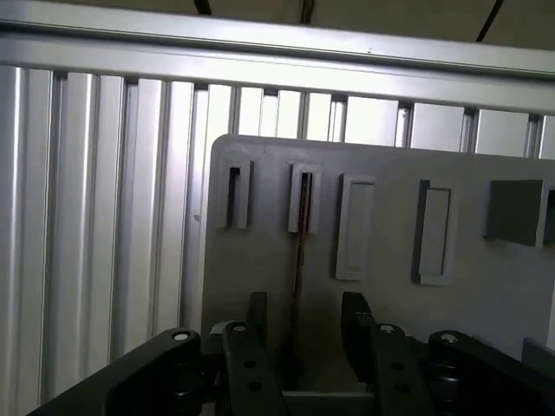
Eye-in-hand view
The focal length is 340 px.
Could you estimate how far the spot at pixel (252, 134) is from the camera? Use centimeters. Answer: 19.7 cm
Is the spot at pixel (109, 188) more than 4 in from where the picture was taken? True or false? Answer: true
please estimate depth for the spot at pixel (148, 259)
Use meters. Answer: 0.200 m
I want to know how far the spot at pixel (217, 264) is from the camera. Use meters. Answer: 0.194 m
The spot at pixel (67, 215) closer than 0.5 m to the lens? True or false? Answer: true
